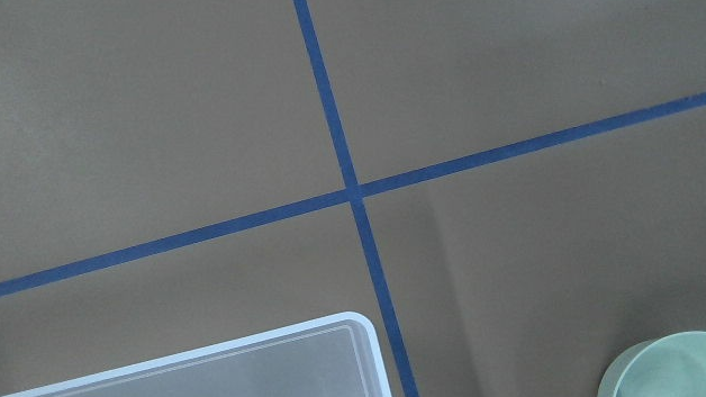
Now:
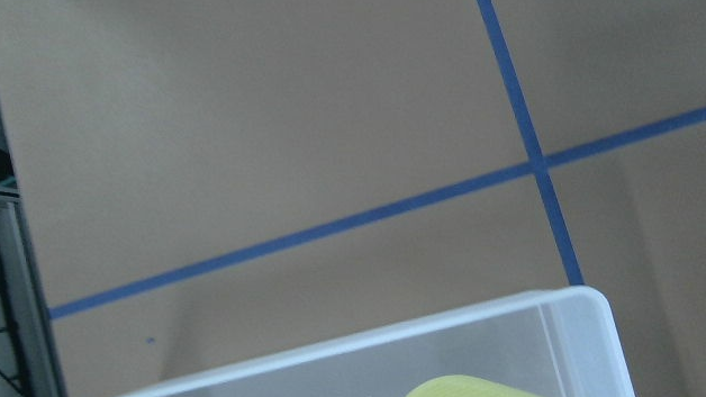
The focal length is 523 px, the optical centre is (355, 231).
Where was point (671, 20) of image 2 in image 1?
[476, 65]
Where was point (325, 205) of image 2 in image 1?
[146, 227]
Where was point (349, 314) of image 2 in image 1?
[166, 338]
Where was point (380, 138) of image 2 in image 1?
[204, 163]
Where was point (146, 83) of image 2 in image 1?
out of view
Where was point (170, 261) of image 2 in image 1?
out of view
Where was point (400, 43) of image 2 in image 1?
[227, 71]
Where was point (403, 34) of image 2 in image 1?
[229, 63]
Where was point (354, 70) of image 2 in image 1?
[181, 95]
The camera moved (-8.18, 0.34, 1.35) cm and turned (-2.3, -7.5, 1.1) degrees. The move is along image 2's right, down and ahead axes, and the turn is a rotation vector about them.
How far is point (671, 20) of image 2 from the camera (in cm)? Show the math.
Same point in image 1: (476, 65)
Lens distortion: small
With the camera's turn undone = (476, 65) rotated by (2.3, 7.5, -1.1) degrees = (549, 31)
Shift in x = 549 - 671 = -122 px
Pixels from centre = 549 - 355 = 194 px
Depth = (focal length · move right - pixels from centre · move ahead) / shift = (523 · (-8.18) - 194 · 1.35) / (-122) = (-4278.14 - 261.9) / (-122) = -4540.04 / (-122) = 37.2 cm
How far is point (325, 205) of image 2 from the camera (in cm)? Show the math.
Same point in image 1: (146, 227)
Lens distortion: small
With the camera's turn undone = (146, 227) rotated by (2.3, 7.5, -1.1) degrees = (221, 210)
Shift in x = 221 - 325 = -104 px
Pixels from centre = 221 - 355 = -134 px
Depth = (focal length · move right - pixels from centre · move ahead) / shift = (523 · (-8.18) - (-134) · 1.35) / (-104) = (-4278.14 - (-180.9)) / (-104) = -4097.24 / (-104) = 39.4 cm
